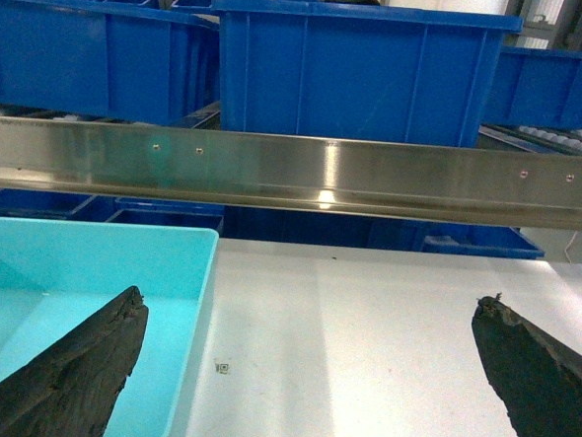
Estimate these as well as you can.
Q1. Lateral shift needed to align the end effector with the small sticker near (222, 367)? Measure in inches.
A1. 2.5 in to the left

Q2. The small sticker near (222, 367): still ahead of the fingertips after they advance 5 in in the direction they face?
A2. Yes

